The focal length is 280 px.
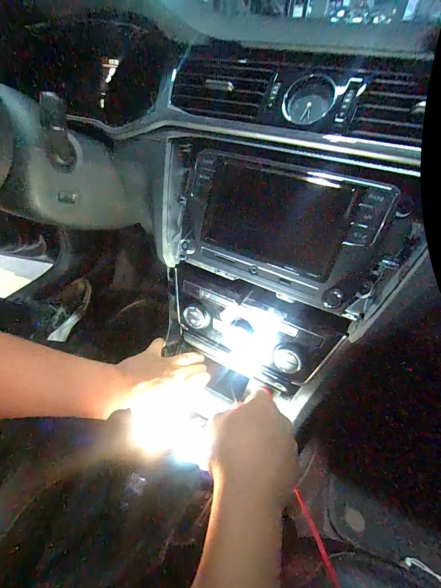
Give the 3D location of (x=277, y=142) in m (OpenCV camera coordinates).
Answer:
(0.059, -0.156, 0.283)

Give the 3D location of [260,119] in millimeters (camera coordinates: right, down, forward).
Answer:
(41, -181, 285)

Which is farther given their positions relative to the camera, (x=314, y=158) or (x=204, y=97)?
(x=204, y=97)

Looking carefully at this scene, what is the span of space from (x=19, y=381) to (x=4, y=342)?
1.60 inches

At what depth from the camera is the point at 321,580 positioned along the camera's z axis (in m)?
0.286

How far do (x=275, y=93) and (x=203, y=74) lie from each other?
97 mm

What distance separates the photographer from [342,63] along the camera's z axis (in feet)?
0.845

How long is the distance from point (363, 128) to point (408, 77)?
4.8 cm

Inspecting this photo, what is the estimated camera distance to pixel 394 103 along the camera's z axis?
0.240 metres

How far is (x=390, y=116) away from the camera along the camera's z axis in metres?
0.242

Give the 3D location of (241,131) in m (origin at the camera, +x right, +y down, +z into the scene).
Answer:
(0.023, -0.175, 0.296)

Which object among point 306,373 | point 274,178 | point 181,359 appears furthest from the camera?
point 181,359

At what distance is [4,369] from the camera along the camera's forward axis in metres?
0.264

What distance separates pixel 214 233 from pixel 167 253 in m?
0.083

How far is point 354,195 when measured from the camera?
260mm

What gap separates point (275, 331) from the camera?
1.170 feet

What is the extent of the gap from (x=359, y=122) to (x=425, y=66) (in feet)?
0.188

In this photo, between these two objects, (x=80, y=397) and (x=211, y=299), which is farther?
(x=211, y=299)

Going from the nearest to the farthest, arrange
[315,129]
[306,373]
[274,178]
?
[315,129]
[274,178]
[306,373]

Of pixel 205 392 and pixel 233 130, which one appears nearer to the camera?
pixel 233 130

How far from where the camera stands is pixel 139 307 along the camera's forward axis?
0.919m

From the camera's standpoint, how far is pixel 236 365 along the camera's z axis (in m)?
0.407

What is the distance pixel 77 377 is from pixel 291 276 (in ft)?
0.843
